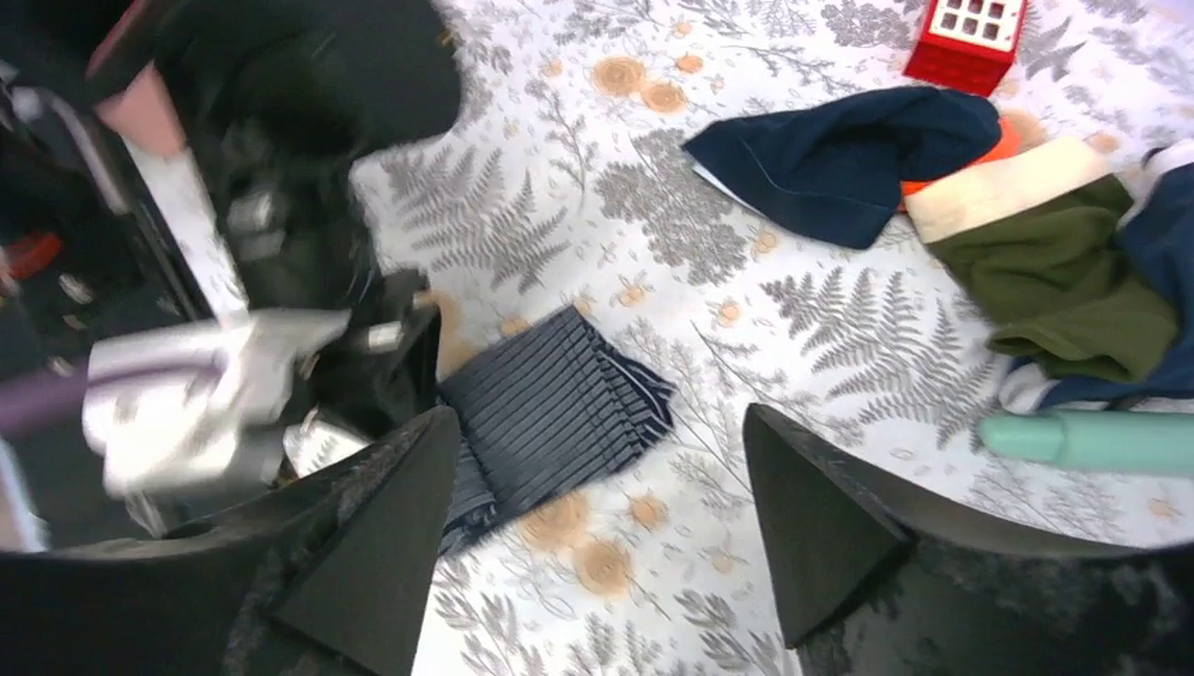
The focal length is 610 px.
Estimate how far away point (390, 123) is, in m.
0.18
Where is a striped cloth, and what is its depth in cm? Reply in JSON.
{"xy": [558, 402], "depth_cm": 35.2}
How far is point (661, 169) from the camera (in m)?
0.43
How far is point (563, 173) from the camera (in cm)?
43.1
